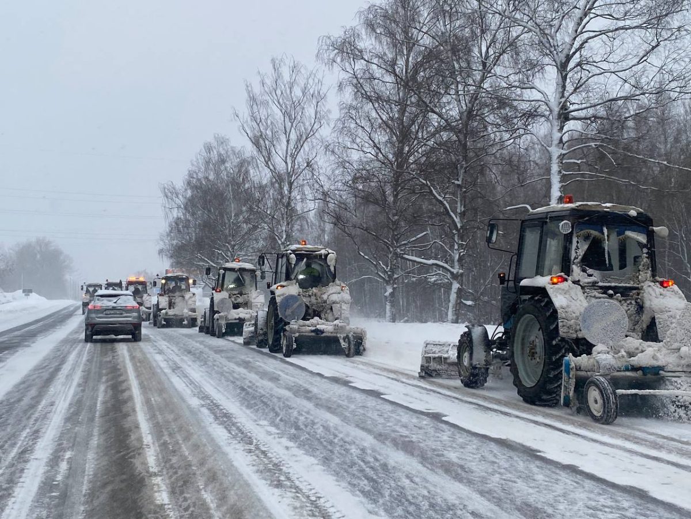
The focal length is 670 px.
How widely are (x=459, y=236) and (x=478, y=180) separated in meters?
2.48

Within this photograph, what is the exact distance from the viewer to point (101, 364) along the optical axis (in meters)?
12.8

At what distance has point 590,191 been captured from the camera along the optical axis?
29.0 m

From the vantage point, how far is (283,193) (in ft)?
106

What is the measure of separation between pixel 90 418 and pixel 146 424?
2.65ft

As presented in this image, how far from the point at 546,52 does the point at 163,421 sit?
13331mm

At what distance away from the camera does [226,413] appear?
728 centimetres

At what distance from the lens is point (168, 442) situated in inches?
234

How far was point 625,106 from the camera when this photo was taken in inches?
684

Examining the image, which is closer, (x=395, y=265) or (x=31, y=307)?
(x=395, y=265)

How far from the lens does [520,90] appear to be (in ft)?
59.3

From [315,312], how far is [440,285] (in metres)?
15.0

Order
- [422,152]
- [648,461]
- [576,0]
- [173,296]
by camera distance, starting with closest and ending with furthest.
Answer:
[648,461], [576,0], [422,152], [173,296]

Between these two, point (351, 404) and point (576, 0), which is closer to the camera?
point (351, 404)

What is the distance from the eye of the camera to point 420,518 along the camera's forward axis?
3928mm

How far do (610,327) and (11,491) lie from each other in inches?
219

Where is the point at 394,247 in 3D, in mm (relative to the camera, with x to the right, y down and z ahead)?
(1731, -415, 23484)

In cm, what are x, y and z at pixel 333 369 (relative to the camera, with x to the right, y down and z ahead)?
(-21, 186, 1129)

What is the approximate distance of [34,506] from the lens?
14.0 ft

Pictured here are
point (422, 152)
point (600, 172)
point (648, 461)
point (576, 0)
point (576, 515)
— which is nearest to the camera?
point (576, 515)

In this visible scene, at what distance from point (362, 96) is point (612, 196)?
1330cm

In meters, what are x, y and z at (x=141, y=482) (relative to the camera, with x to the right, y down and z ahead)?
(-1.44, 1.58, 4.73)

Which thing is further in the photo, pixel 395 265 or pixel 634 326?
pixel 395 265
